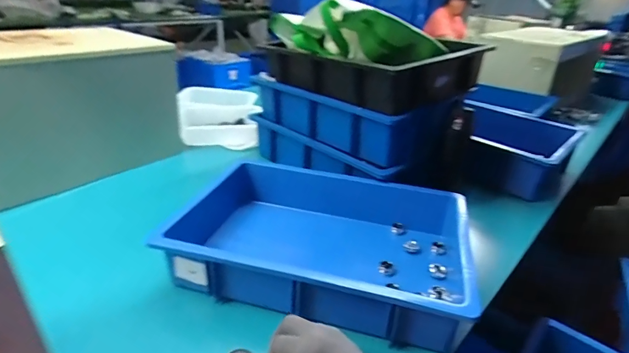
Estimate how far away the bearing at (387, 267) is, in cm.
62.4
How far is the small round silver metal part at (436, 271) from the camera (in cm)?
62.6
